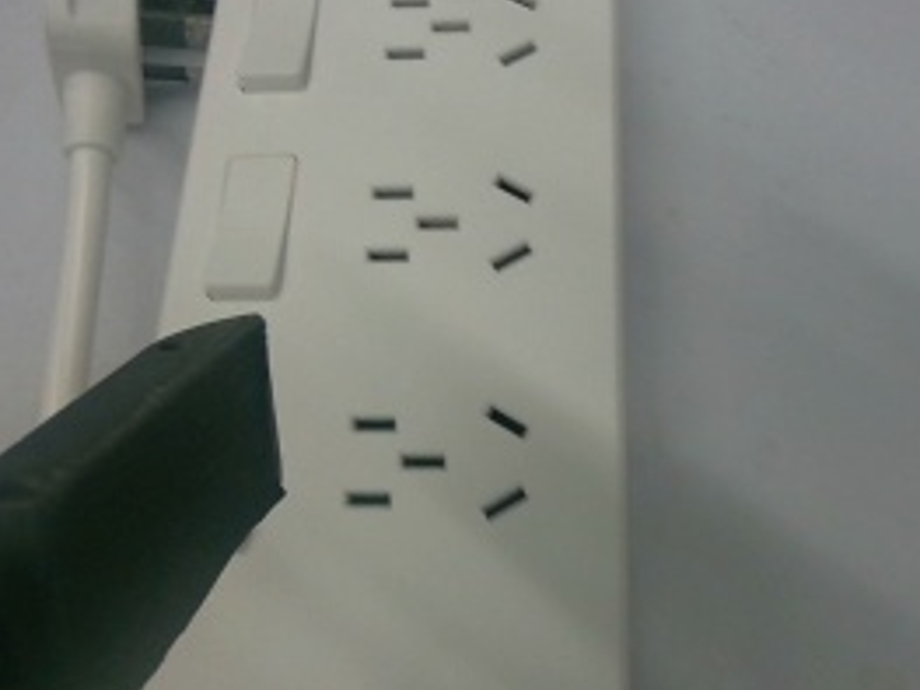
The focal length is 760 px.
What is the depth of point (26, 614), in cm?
5.6
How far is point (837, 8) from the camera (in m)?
0.182
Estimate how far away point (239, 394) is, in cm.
7.9
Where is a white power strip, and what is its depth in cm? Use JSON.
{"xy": [397, 222], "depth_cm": 14.1}
